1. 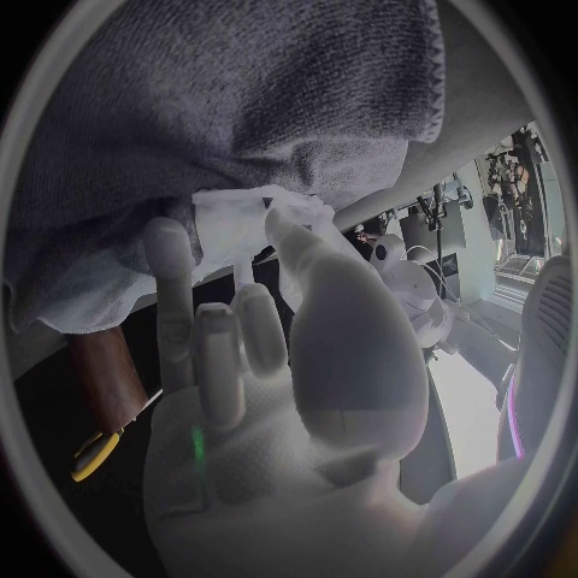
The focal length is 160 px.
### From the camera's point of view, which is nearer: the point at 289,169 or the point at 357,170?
The point at 289,169 is nearer the lens.

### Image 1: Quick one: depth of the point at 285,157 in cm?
About 7.0 cm.

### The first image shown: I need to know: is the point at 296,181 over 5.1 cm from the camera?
yes

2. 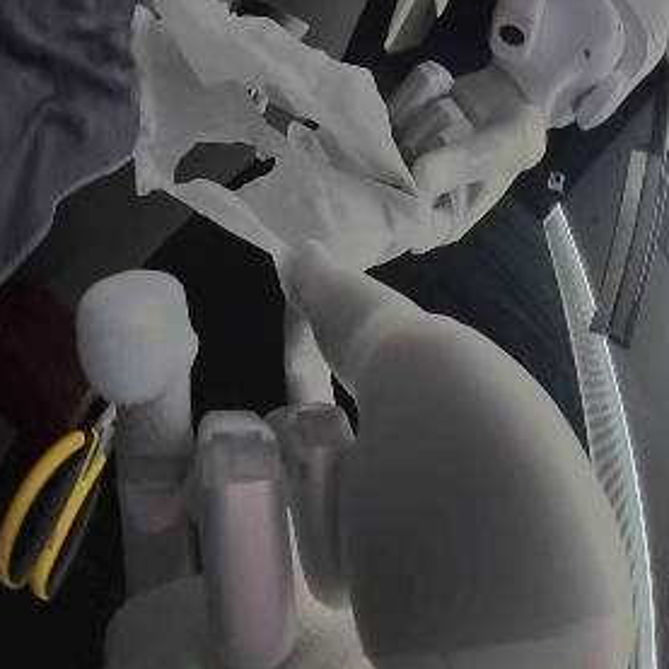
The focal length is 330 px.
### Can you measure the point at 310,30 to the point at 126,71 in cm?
Somewhere around 31.8 cm.

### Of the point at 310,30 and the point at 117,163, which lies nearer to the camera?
the point at 117,163

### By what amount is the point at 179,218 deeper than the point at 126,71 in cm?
Looks like 20.4 cm.

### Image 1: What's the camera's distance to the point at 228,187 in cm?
Approximately 6.0 cm.

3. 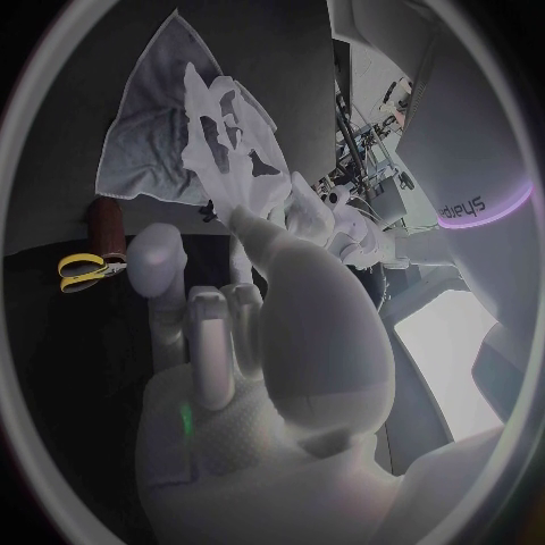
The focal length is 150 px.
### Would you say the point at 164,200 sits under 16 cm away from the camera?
no

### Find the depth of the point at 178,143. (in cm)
Roughly 21.9 cm.

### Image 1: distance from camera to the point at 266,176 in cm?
6.4 cm from the camera.

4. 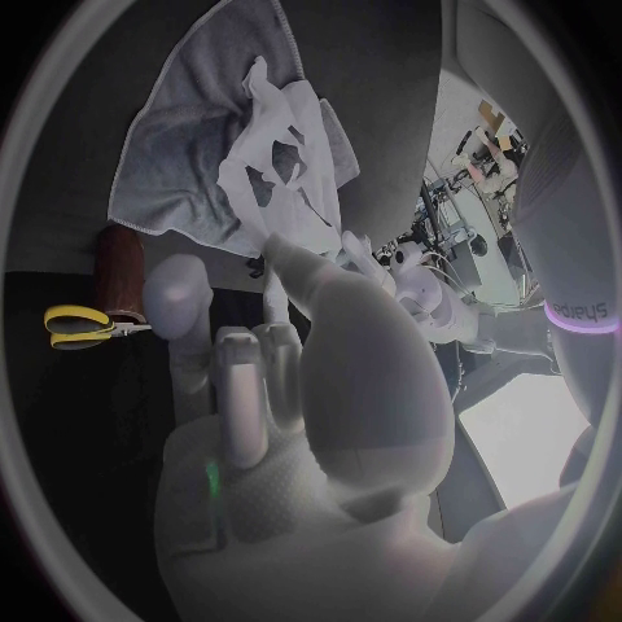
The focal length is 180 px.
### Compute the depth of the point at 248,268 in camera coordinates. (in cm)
42.2 cm.

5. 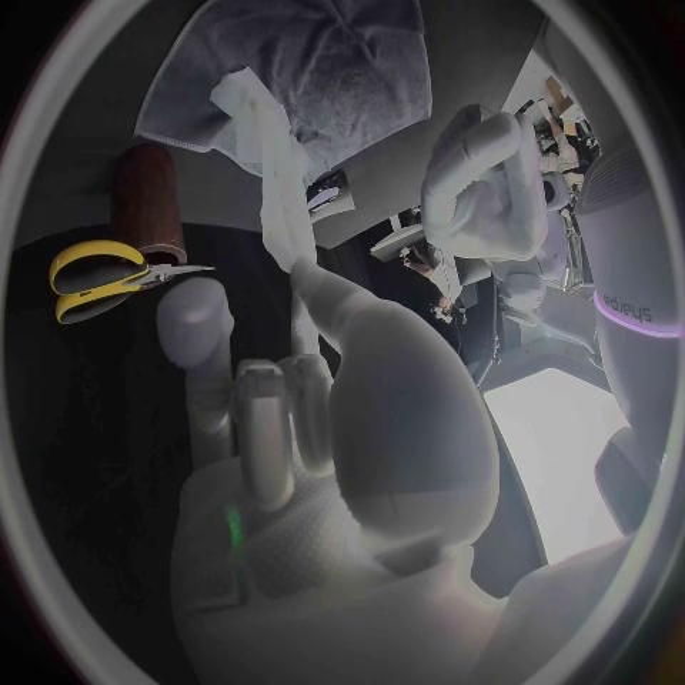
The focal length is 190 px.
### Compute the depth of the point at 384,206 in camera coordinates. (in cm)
Approximately 55.6 cm.

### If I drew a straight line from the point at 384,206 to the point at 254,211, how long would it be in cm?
About 41.8 cm.

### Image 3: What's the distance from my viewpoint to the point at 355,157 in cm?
That's 62.0 cm.

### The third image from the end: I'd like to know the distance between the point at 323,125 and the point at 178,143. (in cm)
Looks like 37.9 cm.

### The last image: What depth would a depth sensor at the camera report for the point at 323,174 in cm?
That's 31.3 cm.

